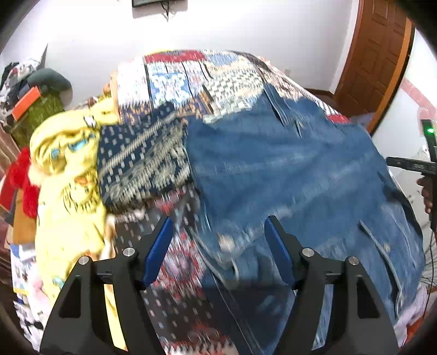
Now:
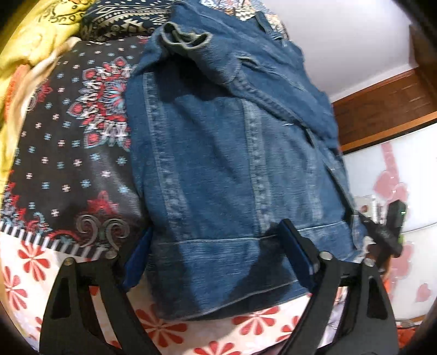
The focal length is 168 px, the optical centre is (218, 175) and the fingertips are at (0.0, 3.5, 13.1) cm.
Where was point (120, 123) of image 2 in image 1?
[187, 283]
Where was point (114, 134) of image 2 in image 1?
[188, 291]
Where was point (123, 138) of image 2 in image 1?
[194, 292]
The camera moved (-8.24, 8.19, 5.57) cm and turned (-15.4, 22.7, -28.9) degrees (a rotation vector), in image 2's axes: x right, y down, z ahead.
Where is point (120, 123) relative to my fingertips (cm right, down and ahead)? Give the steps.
Match in image 1: (187, 283)
Lens distortion: too large to triangulate
Depth ≈ 11.5 cm
Right of the camera ≈ -8.1 cm
Down from the camera ≈ -4.2 cm
From the fingertips = (right, down, depth) - fingertips = (-8.1, -4.2, 11.5) - (0.0, 3.5, 13.1) = (-8.1, -7.7, -1.6) cm
Between the fingers? no
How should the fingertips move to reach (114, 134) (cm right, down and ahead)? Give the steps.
Match in image 1: (188, 291)
Lens distortion: too large to triangulate
Depth ≈ 11.2 cm
Right of the camera ≈ -8.3 cm
Down from the camera ≈ -3.3 cm
From the fingertips = (right, down, depth) - fingertips = (-8.3, -3.3, 11.2) - (0.0, 3.5, 13.1) = (-8.3, -6.8, -1.9) cm
Between the fingers? no
